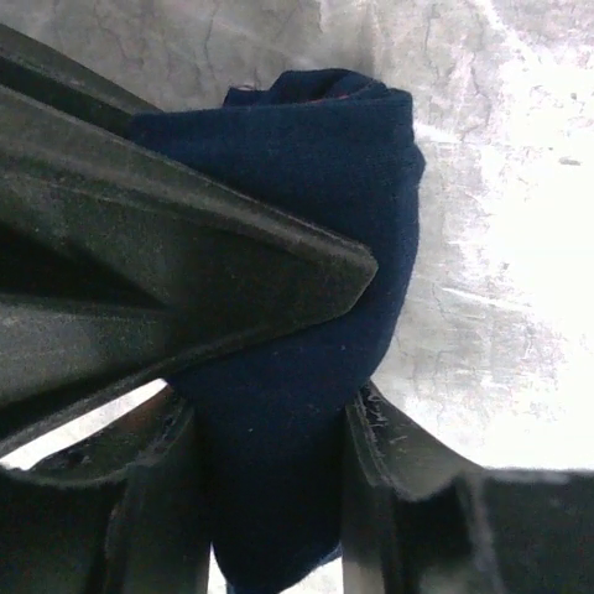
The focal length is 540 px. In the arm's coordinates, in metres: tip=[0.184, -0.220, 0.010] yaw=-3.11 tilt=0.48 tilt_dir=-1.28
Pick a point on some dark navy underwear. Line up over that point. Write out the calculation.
Dark navy underwear: at (314, 186)
Going straight down, the gripper lands at: (286, 355)
Error right in the image ≈ 0.012 m
Error up in the image ≈ 0.057 m
Image right, in the arm's axes = (cos(yaw), sin(yaw)) = (cos(-3.11), sin(-3.11)) = (-1.000, -0.032)
Image up, in the arm's axes = (-sin(yaw), cos(yaw)) = (0.032, -1.000)
Move = error right × image right + error up × image up = 0.012 × (-1.000, -0.032) + 0.057 × (0.032, -1.000) = (-0.010, -0.057) m
Goal = tip + move = (0.184, -0.220) + (-0.010, -0.057) = (0.174, -0.277) m
Length of the move = √((-0.010)² + (-0.057)²) = 0.058 m
Lined up to begin with (within 0.02 m)? 0.058 ≥ 0.02, so no
